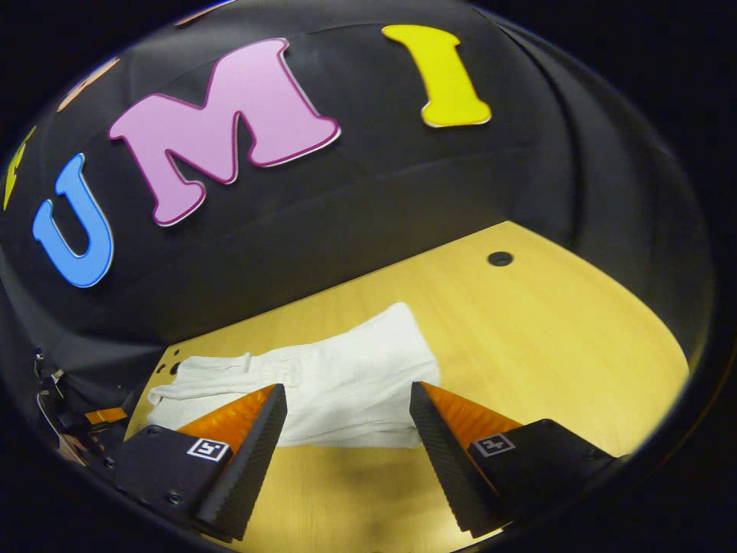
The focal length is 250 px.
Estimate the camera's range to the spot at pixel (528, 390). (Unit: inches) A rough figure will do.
9 inches
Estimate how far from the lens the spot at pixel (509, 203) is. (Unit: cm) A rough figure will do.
53 centimetres
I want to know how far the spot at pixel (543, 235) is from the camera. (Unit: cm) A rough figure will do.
60 centimetres
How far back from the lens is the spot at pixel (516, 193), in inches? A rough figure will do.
20 inches
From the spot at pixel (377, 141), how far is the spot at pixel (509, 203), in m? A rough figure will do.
0.38 metres
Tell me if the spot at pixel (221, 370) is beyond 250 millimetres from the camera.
yes
